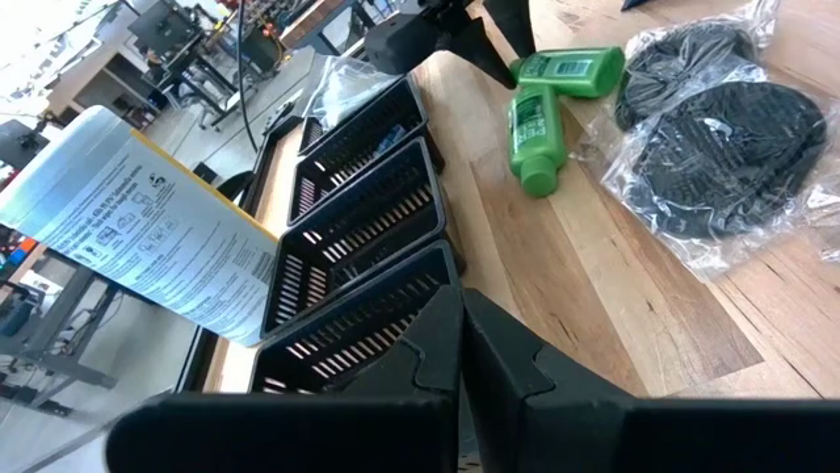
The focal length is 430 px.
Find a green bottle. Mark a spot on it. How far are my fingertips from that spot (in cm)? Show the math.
Where the fingertips would meet: pixel (462, 314), depth ≈ 11.0 cm
Green bottle: pixel (582, 71), depth ≈ 30.8 cm
Ahead = object depth - fingertip depth = 30.8 - 11.0 = 19.8 cm
Right of the fingertips ≈ 10.6 cm
Down from the fingertips ≈ -14.2 cm
Distance = √(ahead² + right² + down²) = √(19.8² + 10.6² + (-14.2)²) = 26.6 cm
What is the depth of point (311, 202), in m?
0.433
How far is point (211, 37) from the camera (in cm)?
512.5
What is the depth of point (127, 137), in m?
0.309
